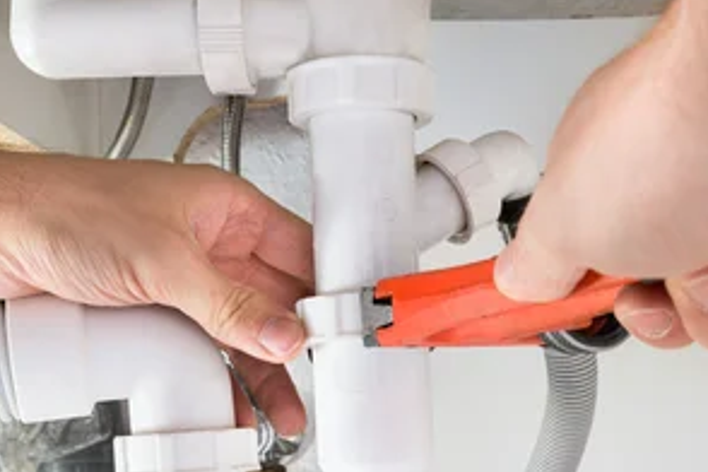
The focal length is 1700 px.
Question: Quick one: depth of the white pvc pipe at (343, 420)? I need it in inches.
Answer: About 26.4 in.

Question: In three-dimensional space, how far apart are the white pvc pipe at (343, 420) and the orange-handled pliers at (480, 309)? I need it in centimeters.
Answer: About 10.3 cm.

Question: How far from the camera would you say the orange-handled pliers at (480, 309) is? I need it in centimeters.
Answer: About 59.1 cm.

